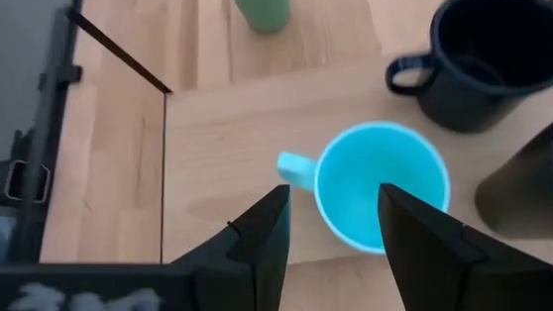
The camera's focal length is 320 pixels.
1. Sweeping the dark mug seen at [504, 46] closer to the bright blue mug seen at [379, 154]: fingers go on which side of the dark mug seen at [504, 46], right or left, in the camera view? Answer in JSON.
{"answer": "right"}
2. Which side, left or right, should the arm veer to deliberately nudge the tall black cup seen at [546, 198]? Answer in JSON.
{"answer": "right"}
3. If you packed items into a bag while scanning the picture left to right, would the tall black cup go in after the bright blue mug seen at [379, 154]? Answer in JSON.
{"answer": "yes"}
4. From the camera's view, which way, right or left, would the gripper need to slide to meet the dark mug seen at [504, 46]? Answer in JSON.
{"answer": "right"}
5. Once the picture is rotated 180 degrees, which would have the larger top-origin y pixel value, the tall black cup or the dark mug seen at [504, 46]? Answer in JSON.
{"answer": "the dark mug"}
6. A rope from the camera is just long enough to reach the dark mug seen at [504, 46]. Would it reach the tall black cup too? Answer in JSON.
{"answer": "yes"}
